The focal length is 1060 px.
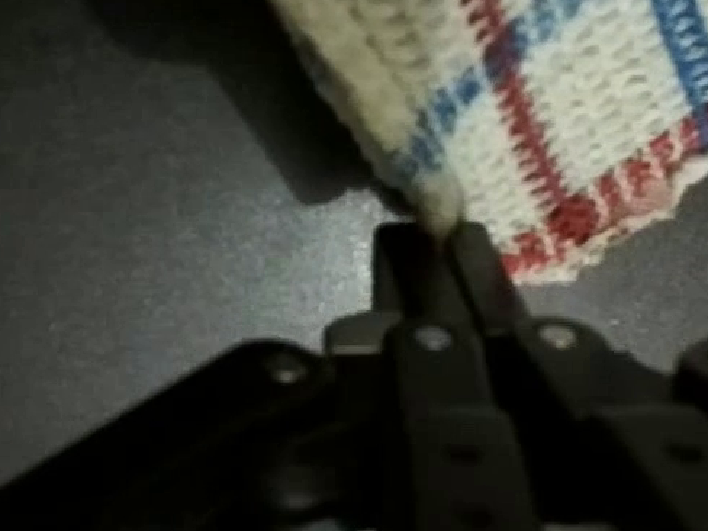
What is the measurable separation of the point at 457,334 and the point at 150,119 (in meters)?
0.055

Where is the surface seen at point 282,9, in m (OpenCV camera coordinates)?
(-0.009, -0.034, 0.137)

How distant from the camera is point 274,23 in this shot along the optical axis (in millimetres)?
149

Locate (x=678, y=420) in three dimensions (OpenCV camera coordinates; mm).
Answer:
(31, 15, 108)

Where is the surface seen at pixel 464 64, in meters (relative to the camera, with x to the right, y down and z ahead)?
(0.015, -0.028, 0.148)

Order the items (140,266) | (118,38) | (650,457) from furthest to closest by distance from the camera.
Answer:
(140,266)
(118,38)
(650,457)

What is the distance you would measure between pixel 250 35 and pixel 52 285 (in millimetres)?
51

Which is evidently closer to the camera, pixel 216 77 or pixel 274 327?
pixel 216 77

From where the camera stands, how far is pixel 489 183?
162mm

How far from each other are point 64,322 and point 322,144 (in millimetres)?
51

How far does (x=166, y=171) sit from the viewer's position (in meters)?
0.158

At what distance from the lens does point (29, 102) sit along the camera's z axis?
0.143 meters

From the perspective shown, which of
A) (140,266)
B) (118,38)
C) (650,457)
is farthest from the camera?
(140,266)

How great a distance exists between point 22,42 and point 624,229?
0.099 meters

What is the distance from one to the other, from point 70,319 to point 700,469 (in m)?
0.105

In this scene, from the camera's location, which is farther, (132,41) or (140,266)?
(140,266)

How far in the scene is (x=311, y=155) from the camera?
0.166 metres

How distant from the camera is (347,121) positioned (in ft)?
0.506

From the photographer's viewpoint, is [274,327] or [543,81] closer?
[543,81]

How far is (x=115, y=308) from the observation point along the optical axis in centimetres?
17.2

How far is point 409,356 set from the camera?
125 mm

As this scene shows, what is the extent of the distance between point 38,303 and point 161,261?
0.82 inches

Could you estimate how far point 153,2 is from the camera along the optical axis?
0.139 metres
